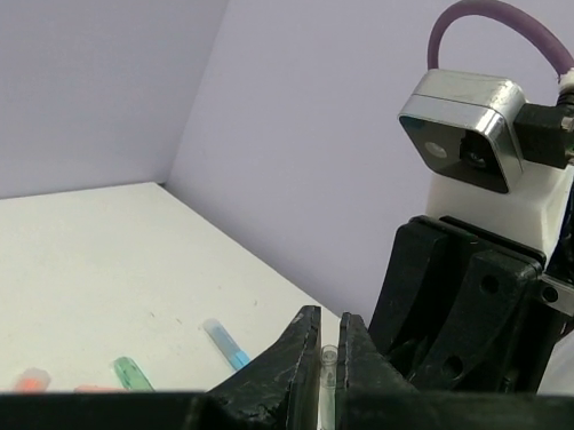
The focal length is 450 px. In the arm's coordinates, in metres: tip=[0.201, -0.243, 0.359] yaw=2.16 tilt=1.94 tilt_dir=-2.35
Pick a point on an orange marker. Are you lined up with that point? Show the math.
Orange marker: pixel (32, 381)
Where the gripper would land if lowered straight down: below the picture
Gap right in the picture: about -0.178 m
Gap up in the picture: about 0.221 m
Picture right, in the arm's axes = (cos(yaw), sin(yaw)) = (cos(2.16), sin(2.16)) = (-0.556, 0.831)
Picture up, in the arm's axes = (-sin(yaw), cos(yaw)) = (-0.831, -0.556)
Move = gap right * picture right + gap up * picture up = -0.178 * (-0.556, 0.831) + 0.221 * (-0.831, -0.556) = (-0.085, -0.271) m
Target = tip + move = (0.201, -0.243) + (-0.085, -0.271) = (0.116, -0.514) m
Length of the move = sqrt((-0.085)^2 + (-0.271)^2) = 0.284 m
Lined up (within 0.02 m)? 0.284 >= 0.02, so no
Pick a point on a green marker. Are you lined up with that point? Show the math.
Green marker: pixel (130, 373)
Where the gripper would land if lowered straight down: below the picture
Gap right in the picture: about -0.101 m
Gap up in the picture: about 0.275 m
Picture right, in the arm's axes = (cos(yaw), sin(yaw)) = (cos(2.16), sin(2.16)) = (-0.556, 0.831)
Picture up, in the arm's axes = (-sin(yaw), cos(yaw)) = (-0.831, -0.556)
Move = gap right * picture right + gap up * picture up = -0.101 * (-0.556, 0.831) + 0.275 * (-0.831, -0.556) = (-0.172, -0.237) m
Target = tip + move = (0.201, -0.243) + (-0.172, -0.237) = (0.029, -0.480) m
Length of the move = sqrt((-0.172)^2 + (-0.237)^2) = 0.293 m
Lined up (within 0.02 m)? 0.293 >= 0.02, so no
